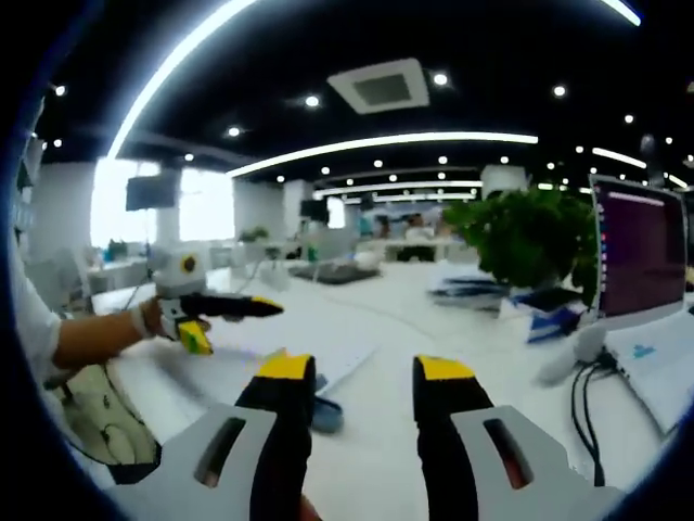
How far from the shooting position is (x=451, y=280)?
0.609 m

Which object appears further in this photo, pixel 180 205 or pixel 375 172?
pixel 375 172

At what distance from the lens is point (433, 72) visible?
2006 millimetres

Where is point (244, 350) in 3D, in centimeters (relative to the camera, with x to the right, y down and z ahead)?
(-18.2, 15.3, 30.9)

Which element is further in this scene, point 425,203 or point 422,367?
point 425,203

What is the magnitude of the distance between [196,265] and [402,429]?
311mm

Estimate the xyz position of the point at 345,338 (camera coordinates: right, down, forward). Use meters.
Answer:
(-0.024, 0.142, 0.369)

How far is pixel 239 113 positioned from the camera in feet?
8.997

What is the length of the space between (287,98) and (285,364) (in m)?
3.505

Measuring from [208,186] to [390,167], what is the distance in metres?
4.458

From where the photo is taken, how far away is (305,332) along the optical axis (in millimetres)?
388

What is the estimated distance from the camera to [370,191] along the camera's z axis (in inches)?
223.03

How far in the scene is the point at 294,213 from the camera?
6.092 m

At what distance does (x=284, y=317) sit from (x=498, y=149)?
18.841ft

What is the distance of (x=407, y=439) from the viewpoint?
14.9cm

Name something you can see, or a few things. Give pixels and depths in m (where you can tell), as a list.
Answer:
- punch (325,414): 0.172 m
- monitor (640,261)

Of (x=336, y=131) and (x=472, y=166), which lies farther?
(x=472, y=166)

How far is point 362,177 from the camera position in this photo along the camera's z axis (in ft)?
18.671
